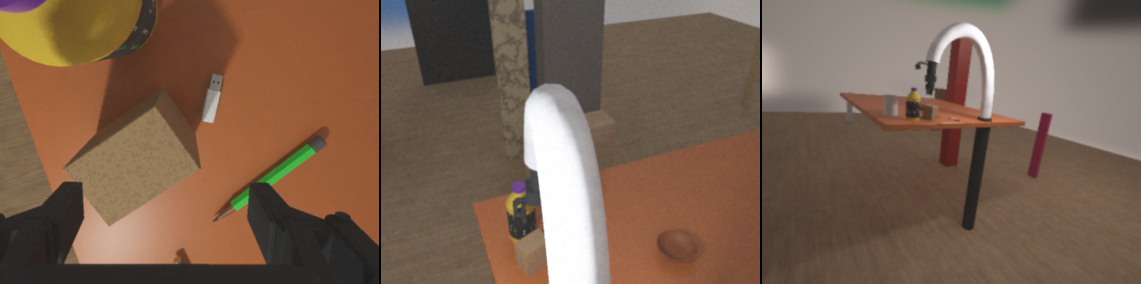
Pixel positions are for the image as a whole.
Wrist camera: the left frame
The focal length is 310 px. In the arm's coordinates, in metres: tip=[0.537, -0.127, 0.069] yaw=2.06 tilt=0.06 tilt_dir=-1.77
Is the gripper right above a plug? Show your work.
Plug: at (211, 98)
Where the gripper would land: (170, 155)
Gap right in the image ≈ 0.029 m
Gap up in the image ≈ 0.023 m
Image right, in the arm's axes = (cos(yaw), sin(yaw)) = (cos(2.06), sin(2.06)) = (-0.470, 0.883)
Image up, in the arm's axes = (-sin(yaw), cos(yaw)) = (-0.883, -0.470)
Move = gap right · image right + gap up · image up = 0.029 · (-0.470, 0.883) + 0.023 · (-0.883, -0.470) = (-0.034, 0.015) m
New position = tip + move = (0.537, -0.127) + (-0.034, 0.015) = (0.503, -0.112) m
Distance to move = √((-0.034)² + 0.015²) = 0.037 m
Lined up (within 0.02 m)? 0.037 ≥ 0.02, so no
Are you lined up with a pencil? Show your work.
Pencil: at (276, 173)
Where the gripper would land: (170, 155)
Gap right in the image ≈ 0.084 m
Gap up in the image ≈ -0.039 m
Image right, in the arm's axes = (cos(yaw), sin(yaw)) = (cos(2.06), sin(2.06)) = (-0.470, 0.883)
Image up, in the arm's axes = (-sin(yaw), cos(yaw)) = (-0.883, -0.470)
Move = gap right · image right + gap up · image up = 0.084 · (-0.470, 0.883) + (-0.039) · (-0.883, -0.470) = (-0.005, 0.093) m
New position = tip + move = (0.537, -0.127) + (-0.005, 0.093) = (0.532, -0.034) m
Distance to move = √((-0.005)² + 0.093²) = 0.093 m
Lined up (within 0.02 m)? 0.093 ≥ 0.02, so no
